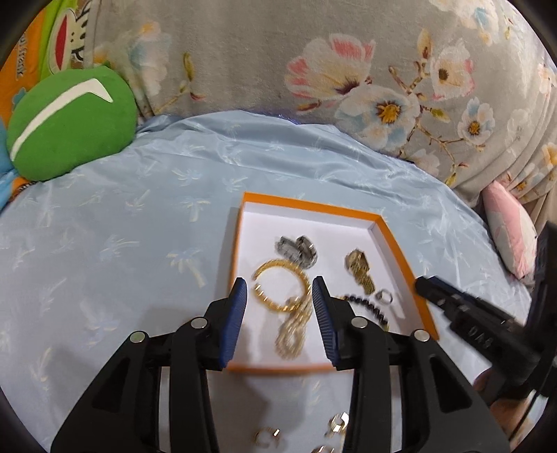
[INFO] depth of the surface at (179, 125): 41.2 cm.
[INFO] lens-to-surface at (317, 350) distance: 16.3 cm.
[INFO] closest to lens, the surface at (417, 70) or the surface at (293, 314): The surface at (293, 314).
